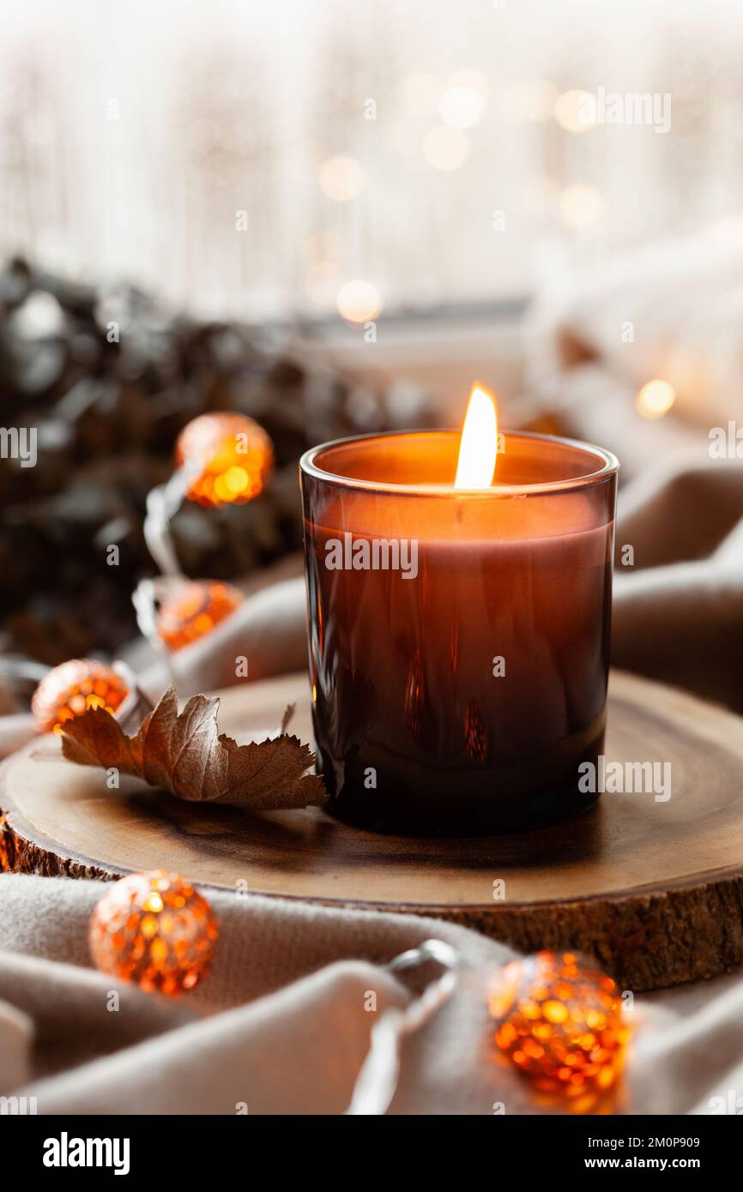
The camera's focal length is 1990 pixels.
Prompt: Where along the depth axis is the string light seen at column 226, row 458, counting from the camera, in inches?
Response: 25.7

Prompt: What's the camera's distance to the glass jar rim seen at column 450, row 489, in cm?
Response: 47.4

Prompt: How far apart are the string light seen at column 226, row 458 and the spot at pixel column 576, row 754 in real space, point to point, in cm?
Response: 20.2

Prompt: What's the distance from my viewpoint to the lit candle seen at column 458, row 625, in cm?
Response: 48.2

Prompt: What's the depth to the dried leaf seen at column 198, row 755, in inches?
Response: 19.5

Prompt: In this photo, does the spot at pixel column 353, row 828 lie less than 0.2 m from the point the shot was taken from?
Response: No

